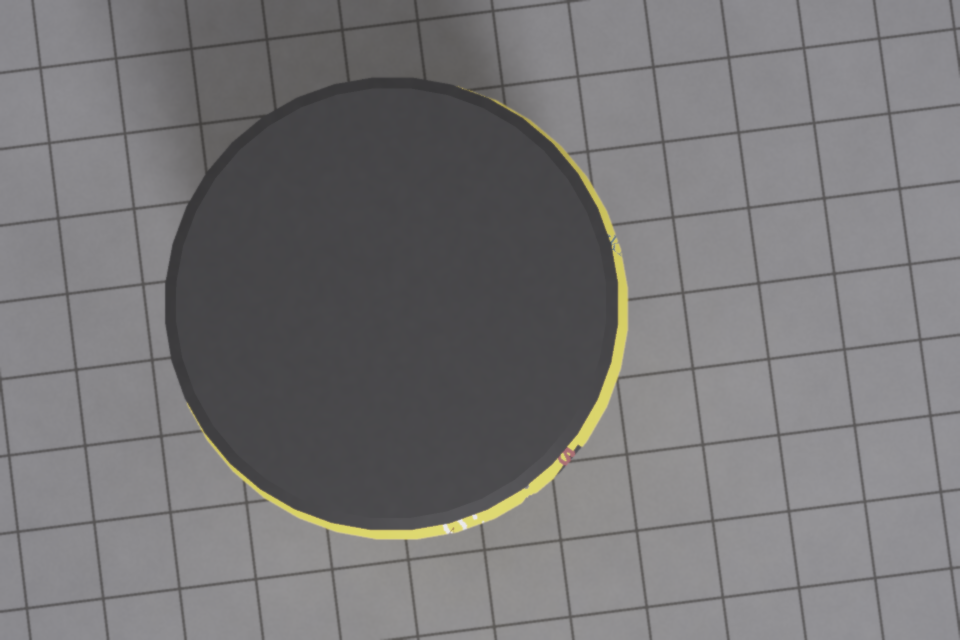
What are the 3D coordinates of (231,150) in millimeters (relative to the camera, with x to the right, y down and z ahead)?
(-37, -25, 250)

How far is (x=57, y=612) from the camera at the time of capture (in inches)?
14.42

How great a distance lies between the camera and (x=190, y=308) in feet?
0.813

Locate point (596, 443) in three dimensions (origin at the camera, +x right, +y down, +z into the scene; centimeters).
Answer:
(2.5, 2.7, 36.8)

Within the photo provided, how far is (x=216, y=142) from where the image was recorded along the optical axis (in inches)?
14.56

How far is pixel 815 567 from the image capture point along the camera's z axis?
1.203 feet

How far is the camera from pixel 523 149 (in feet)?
0.816

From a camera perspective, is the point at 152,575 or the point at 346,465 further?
the point at 152,575

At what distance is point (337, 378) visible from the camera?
0.248 meters

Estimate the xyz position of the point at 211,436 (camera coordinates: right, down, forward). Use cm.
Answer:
(-4.0, 1.7, 24.9)

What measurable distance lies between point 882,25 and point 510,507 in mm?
164

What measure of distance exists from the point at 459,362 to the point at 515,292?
1.3 centimetres

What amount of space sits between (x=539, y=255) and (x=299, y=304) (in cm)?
3.6

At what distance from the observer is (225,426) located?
24.7 centimetres

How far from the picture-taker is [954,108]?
370 millimetres

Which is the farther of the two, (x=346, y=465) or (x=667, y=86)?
(x=667, y=86)

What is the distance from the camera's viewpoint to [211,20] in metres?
0.371

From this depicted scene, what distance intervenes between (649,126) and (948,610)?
0.406 ft

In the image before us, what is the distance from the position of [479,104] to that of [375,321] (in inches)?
1.40

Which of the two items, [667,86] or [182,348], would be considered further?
[667,86]

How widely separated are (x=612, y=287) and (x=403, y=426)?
0.037 m
